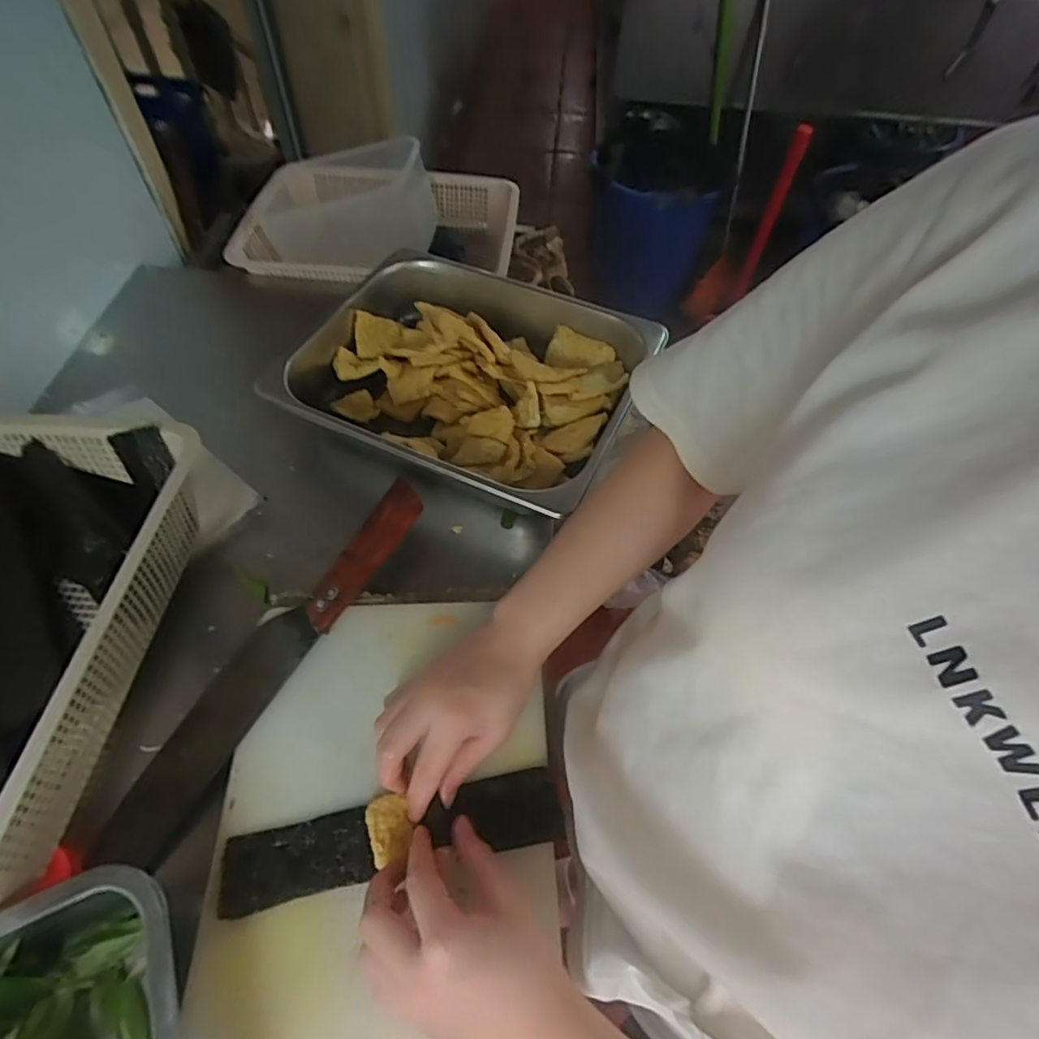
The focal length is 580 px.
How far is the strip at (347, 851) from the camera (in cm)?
37.3
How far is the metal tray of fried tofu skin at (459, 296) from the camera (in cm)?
58.8
